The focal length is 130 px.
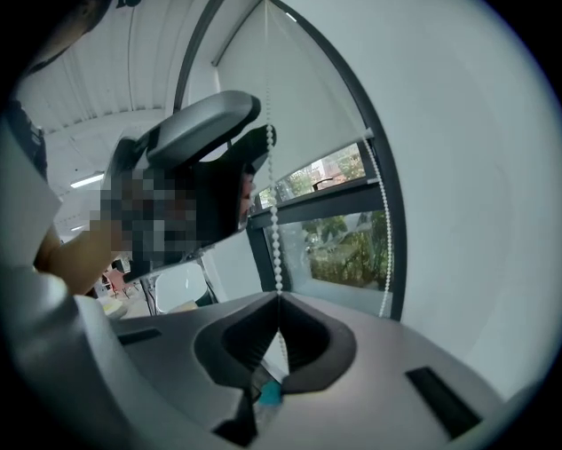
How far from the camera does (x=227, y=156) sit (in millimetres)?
128

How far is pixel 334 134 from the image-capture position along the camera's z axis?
330 millimetres

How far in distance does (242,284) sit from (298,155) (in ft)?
2.553

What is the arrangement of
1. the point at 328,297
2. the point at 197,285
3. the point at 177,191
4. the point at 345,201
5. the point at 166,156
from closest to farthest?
the point at 166,156, the point at 177,191, the point at 345,201, the point at 328,297, the point at 197,285

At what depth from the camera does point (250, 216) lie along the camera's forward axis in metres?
0.817

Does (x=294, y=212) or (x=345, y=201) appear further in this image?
(x=294, y=212)

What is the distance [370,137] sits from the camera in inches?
9.67

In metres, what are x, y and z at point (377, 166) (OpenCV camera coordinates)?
(0.239, -0.146, 0.273)

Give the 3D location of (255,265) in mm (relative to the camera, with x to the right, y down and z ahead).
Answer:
(-171, 271, 857)

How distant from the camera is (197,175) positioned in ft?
0.404

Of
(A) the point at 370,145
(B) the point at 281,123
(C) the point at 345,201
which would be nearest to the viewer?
(A) the point at 370,145

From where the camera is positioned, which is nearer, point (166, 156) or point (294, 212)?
point (166, 156)

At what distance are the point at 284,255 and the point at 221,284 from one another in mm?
483

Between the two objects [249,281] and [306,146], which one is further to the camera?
[249,281]

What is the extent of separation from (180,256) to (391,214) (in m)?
0.381

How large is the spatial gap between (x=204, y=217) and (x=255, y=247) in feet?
2.492

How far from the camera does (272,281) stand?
93.2 centimetres

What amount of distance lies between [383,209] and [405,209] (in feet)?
0.270

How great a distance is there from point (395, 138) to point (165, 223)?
40.2 centimetres

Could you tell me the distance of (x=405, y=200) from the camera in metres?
0.220

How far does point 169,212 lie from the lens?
0.103 metres

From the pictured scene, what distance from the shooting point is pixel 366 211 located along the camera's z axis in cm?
34.3

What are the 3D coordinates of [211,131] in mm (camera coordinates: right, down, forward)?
(-52, -70, 82)
